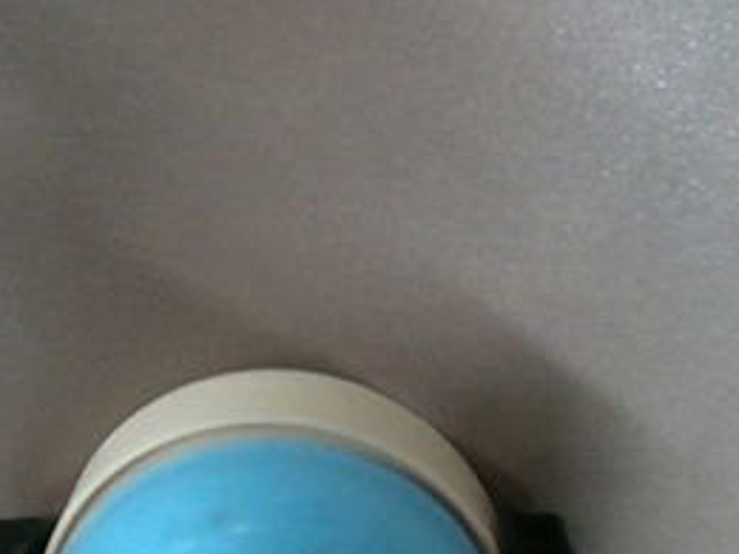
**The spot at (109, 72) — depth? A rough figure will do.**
The spot at (109, 72) sits about 14 cm away.

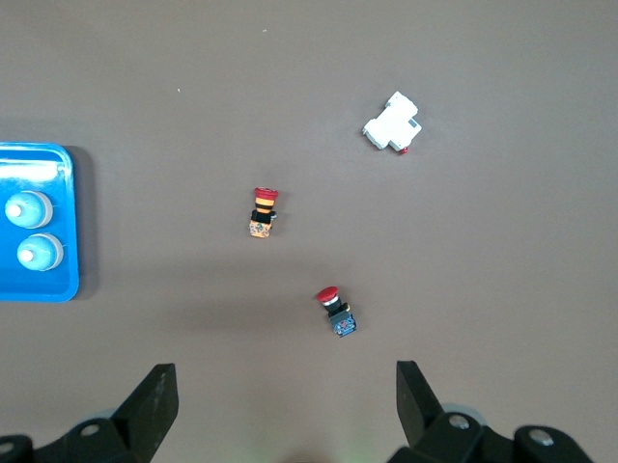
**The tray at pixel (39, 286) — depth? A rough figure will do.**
The tray at pixel (39, 286) sits about 64 cm away.

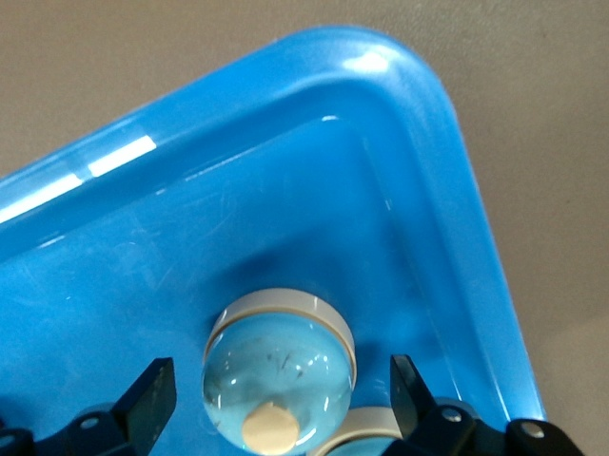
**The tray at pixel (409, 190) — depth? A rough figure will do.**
The tray at pixel (409, 190) sits about 13 cm away.

